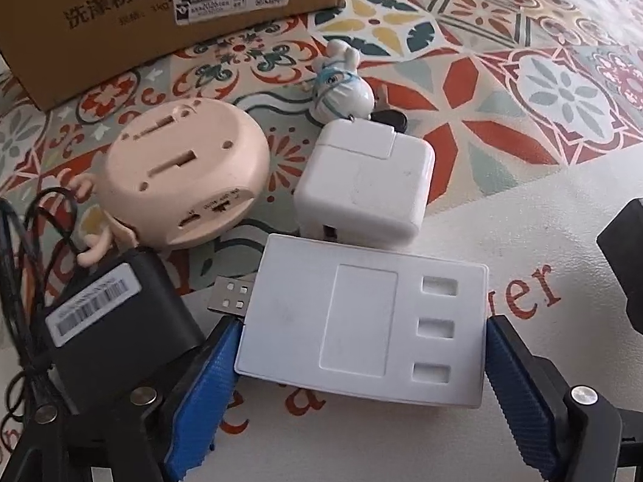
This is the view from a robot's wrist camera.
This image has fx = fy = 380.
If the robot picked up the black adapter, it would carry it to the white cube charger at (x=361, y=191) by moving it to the right in the frame.
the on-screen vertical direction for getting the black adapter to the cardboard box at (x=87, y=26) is up
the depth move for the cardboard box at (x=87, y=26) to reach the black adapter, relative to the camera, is closer
